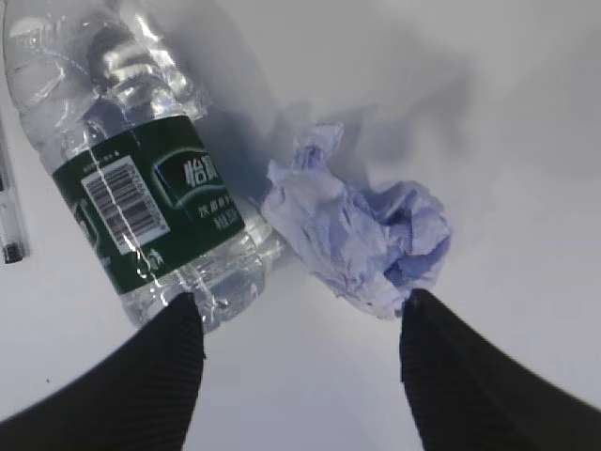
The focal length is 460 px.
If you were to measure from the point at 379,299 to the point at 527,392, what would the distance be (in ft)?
0.295

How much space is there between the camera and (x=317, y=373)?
237mm

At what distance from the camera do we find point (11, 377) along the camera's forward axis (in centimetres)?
25.7

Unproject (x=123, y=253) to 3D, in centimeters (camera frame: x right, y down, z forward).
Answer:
(-6.7, 1.7, 17.5)

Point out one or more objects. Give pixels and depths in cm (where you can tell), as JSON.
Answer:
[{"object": "crumpled waste paper", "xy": [362, 235], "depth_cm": 16.2}, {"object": "water bottle", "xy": [130, 178]}]

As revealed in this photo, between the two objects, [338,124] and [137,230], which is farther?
[338,124]

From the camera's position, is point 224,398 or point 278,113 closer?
point 278,113

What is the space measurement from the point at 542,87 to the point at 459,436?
0.561 ft

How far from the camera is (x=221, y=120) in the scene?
0.221 meters

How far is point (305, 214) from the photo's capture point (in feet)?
0.505

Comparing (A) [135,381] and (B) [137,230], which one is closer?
(A) [135,381]

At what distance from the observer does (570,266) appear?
214 millimetres

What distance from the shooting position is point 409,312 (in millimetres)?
108

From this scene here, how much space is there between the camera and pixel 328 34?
8.25 inches

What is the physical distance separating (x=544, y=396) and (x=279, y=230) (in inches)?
4.49

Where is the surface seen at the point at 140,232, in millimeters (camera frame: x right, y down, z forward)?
(-60, 9, 172)

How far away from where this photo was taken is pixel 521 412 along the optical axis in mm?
67

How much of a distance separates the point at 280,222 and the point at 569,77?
0.142 meters
